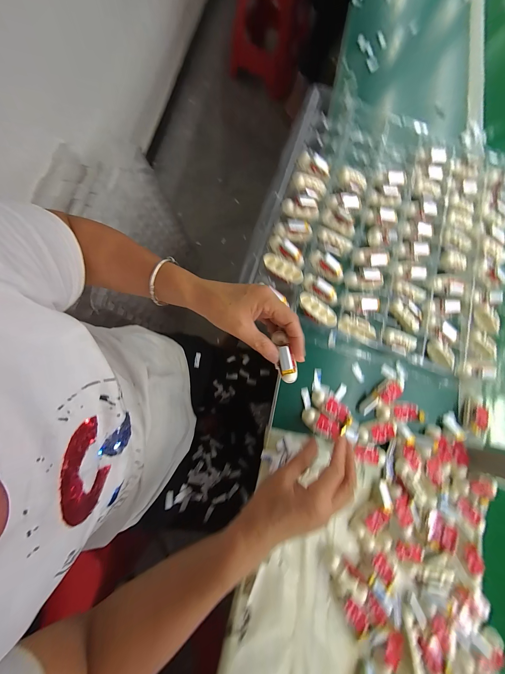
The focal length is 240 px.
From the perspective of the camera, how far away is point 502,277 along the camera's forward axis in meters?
0.413

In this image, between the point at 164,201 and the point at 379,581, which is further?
the point at 164,201

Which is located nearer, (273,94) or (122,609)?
(122,609)

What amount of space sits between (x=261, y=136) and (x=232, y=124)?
21.4 cm

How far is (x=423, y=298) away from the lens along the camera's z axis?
39.5 centimetres

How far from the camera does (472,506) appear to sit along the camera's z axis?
33.7 centimetres

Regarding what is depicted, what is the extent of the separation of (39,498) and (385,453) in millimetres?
399

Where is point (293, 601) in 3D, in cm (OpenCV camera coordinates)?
(5.3, 33.9, 30.6)

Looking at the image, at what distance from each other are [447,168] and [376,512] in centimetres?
59.9

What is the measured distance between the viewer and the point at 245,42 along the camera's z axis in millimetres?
1318

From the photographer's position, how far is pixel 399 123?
45.0 cm

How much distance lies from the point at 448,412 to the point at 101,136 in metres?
1.120

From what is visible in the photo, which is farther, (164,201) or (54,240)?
(164,201)

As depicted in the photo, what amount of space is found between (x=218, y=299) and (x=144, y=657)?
0.352 m

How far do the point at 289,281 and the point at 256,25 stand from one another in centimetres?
179.1

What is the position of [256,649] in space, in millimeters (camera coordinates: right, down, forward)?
(5, 385, 293)

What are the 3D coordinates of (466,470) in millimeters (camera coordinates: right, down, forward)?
(313, 195, 349)

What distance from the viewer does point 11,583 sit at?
6.80 inches

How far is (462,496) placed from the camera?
0.338 meters

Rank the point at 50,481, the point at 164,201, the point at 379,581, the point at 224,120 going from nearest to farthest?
the point at 50,481 < the point at 379,581 < the point at 164,201 < the point at 224,120

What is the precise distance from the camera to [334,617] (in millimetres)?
346

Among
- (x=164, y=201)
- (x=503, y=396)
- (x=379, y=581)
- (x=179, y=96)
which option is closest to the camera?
(x=379, y=581)

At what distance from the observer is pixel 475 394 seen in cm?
38.2
